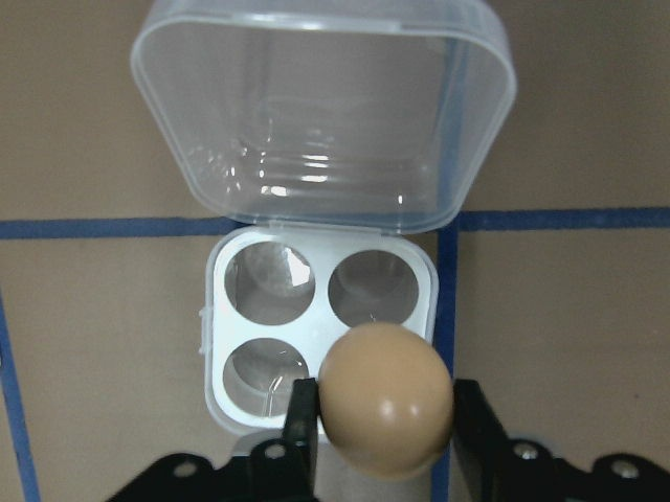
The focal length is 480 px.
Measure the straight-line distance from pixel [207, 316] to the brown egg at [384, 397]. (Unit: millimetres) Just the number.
119

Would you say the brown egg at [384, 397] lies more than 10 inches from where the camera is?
No

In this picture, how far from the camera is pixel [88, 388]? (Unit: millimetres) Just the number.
261

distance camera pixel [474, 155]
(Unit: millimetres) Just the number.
225

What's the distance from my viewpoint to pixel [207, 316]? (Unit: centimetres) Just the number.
23.0

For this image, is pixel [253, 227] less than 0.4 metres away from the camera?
Yes

